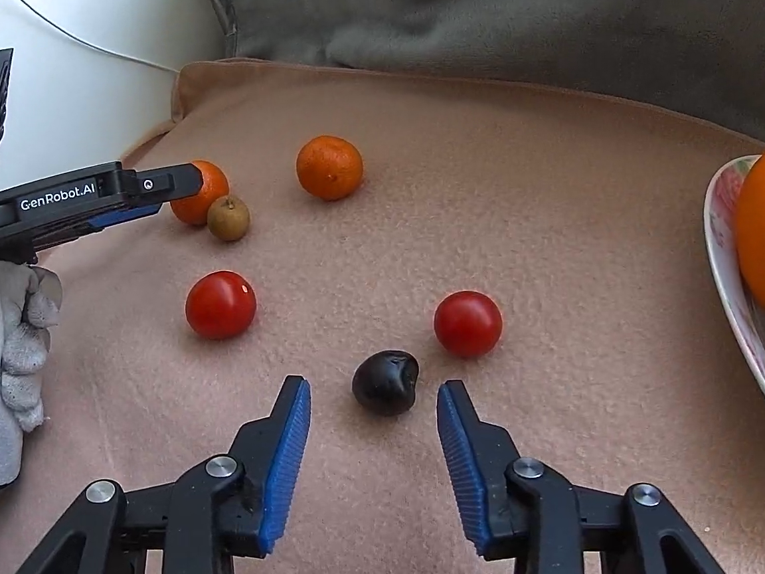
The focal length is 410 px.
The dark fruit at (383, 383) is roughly 0.9 in across.
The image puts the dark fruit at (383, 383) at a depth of 5.3 in.
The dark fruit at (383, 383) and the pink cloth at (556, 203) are 4.9 in apart.
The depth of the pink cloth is 7.2 in.
